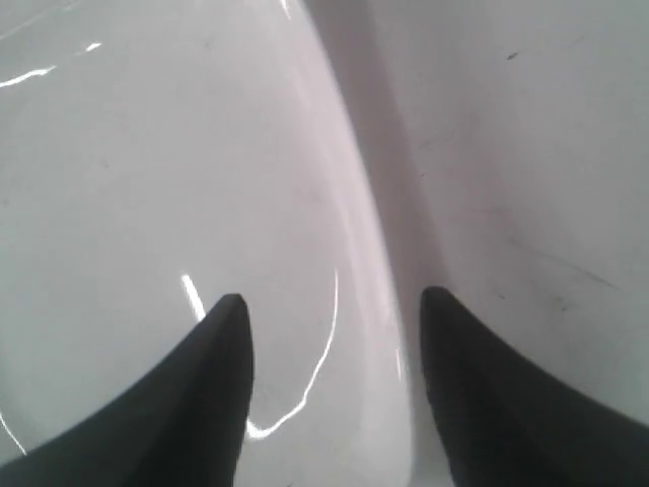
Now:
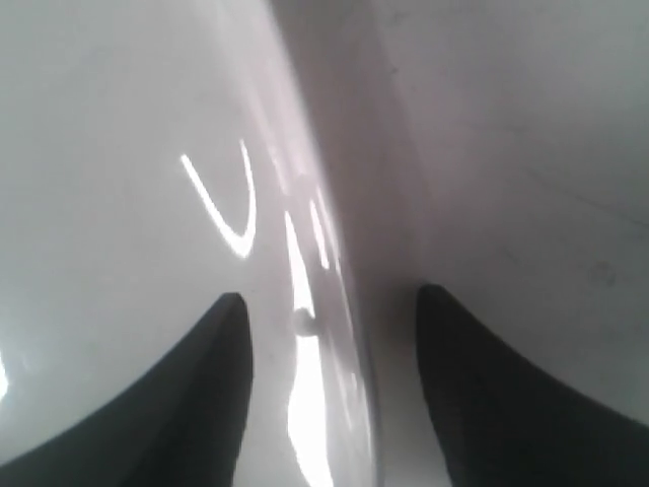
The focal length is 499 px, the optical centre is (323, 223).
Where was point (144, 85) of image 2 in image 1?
[249, 206]
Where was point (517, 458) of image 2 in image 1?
on the gripper
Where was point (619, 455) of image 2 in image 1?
on the gripper
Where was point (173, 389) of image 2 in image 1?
on the gripper
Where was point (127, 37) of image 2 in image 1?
[240, 177]
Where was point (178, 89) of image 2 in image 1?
[272, 209]
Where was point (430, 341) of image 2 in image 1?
on the gripper
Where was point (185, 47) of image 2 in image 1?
[278, 184]
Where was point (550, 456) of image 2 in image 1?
on the gripper
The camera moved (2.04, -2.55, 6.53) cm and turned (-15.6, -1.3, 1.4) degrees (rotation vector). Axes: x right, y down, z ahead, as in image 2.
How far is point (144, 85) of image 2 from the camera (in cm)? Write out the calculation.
Match in image 1: (249, 206)
Lens distortion: small
With the camera's turn undone = (249, 206) rotated by (15.6, 1.3, -1.4) degrees = (255, 67)
Disparity in x = 255 - 144 = 111 px
Pixels from centre = 255 - 323 = -68 px
Depth = (focal length * move right - pixels from centre * move ahead) / disparity = (499 * 2.04 - (-68) * 6.53) / 111 = (1017.96 - (-444.04)) / 111 = 1462 / 111 = 13.2 cm
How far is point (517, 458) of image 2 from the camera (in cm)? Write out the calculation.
Match in image 1: it moves with the camera, so can't triangulate
Depth by eye: about 6.5 cm
